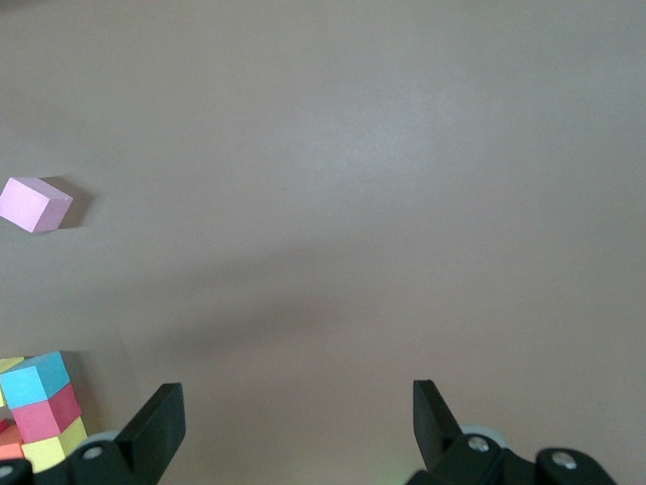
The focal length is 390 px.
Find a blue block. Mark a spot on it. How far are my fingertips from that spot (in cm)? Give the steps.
Where the fingertips would meet: pixel (299, 386), depth ~ 16.4 cm
Blue block: pixel (32, 381), depth ~ 60.5 cm
Ahead = object depth - fingertip depth = 60.5 - 16.4 = 44.1 cm
Right of the fingertips ~ -44.7 cm
Down from the fingertips ~ 15.5 cm
Total distance = sqrt(ahead**2 + right**2 + down**2) = sqrt(44.1**2 + (-44.7)**2 + 15.5**2) = 64.7 cm
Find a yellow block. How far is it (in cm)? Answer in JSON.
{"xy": [45, 454], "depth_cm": 62.0}
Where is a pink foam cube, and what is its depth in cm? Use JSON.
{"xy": [32, 204], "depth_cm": 56.3}
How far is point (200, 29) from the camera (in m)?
0.60
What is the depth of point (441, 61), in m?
0.61
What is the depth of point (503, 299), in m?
0.66
